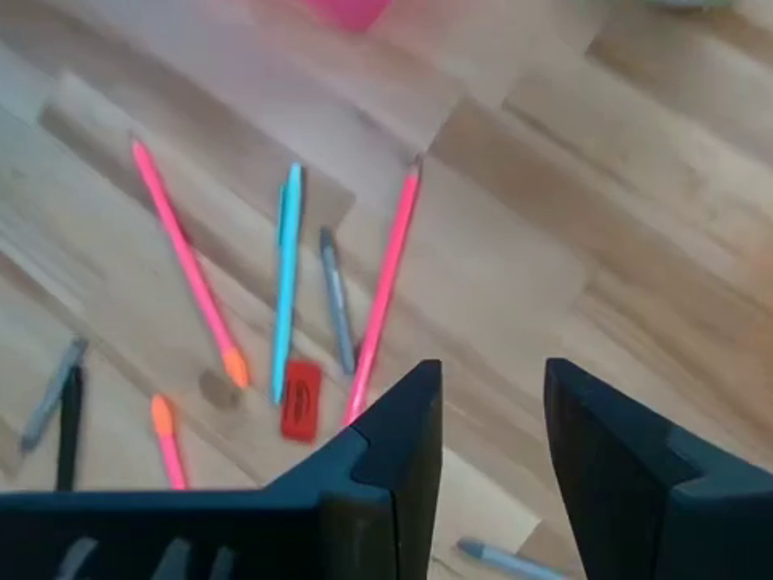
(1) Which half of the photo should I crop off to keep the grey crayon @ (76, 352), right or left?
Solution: right
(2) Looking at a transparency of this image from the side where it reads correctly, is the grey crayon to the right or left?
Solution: left
